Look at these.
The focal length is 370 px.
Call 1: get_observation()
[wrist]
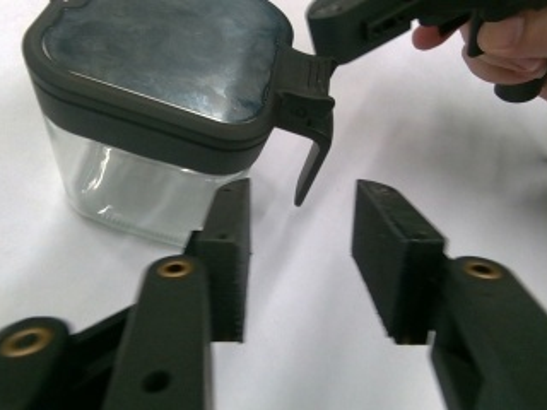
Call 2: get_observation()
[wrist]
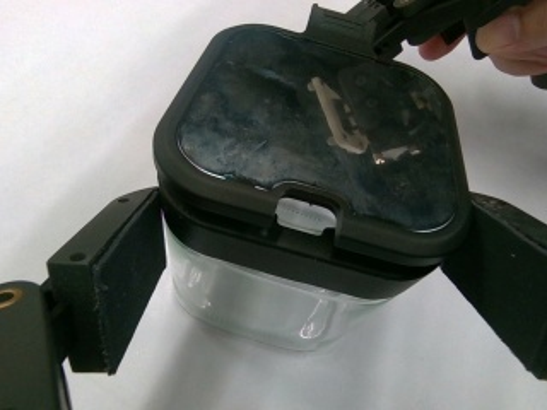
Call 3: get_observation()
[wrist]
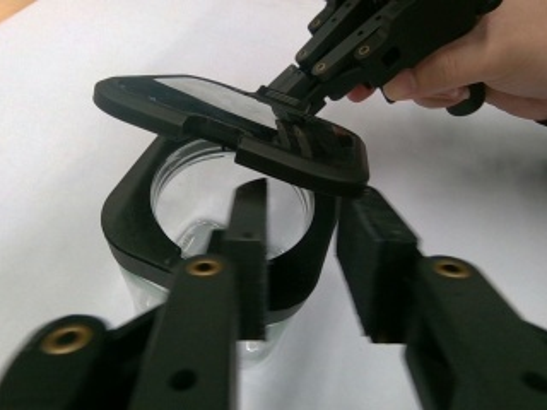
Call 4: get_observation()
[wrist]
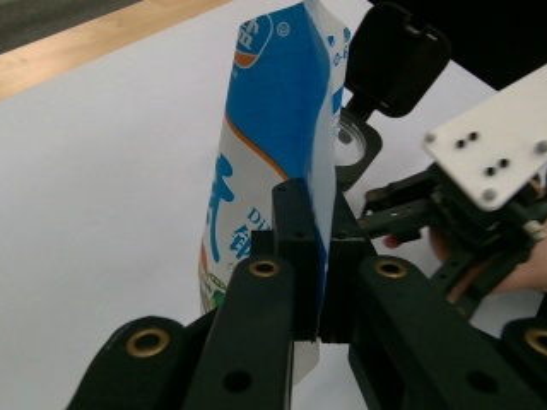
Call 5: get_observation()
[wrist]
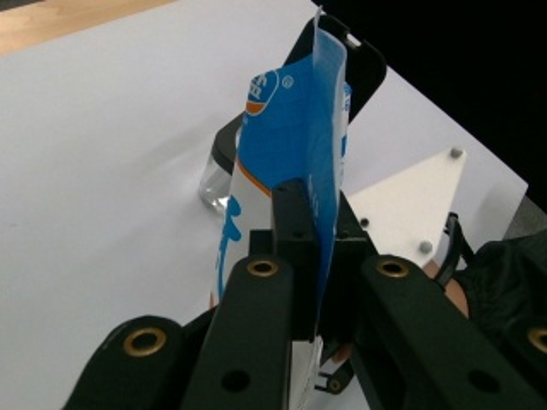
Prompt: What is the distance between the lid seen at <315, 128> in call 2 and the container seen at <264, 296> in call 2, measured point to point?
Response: Approx. 59mm

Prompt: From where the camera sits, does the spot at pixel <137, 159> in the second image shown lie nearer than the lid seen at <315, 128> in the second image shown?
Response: No

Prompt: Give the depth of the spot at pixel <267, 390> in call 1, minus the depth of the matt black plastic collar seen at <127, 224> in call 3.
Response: 40mm

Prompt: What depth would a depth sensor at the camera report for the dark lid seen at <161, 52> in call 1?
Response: Approx. 113mm

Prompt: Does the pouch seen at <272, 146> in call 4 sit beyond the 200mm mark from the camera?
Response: No

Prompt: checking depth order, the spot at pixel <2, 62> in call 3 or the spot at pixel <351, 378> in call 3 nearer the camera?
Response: The spot at pixel <351, 378> in call 3

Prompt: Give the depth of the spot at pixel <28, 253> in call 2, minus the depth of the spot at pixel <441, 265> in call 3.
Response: 78mm

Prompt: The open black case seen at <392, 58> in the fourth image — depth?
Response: Approx. 294mm

